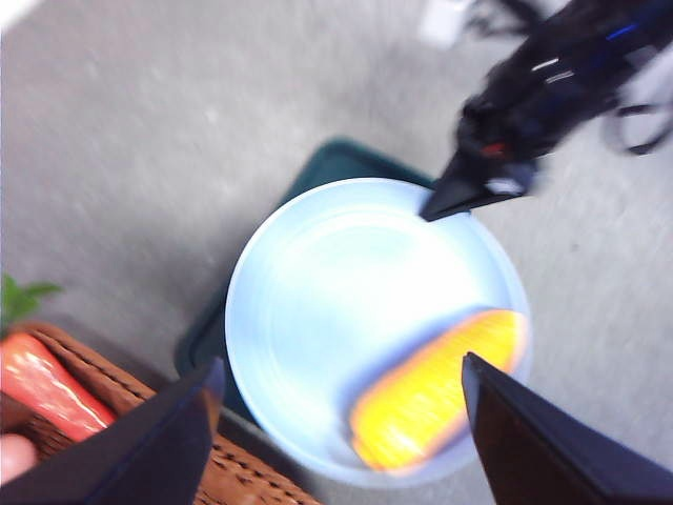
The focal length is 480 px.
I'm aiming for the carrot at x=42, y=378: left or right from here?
The carrot at x=42, y=378? left.
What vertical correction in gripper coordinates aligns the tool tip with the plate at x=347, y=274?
The up/down offset of the plate at x=347, y=274 from the tool axis, in the end effector's frame, is 6.1 centimetres down.
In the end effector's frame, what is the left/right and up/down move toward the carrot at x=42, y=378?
It's 20.7 centimetres left and 12.4 centimetres down in the gripper's frame.
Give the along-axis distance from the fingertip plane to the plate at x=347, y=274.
Roughly 20.5 centimetres ahead of the tips.
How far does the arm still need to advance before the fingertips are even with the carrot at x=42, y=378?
About 17.2 centimetres.
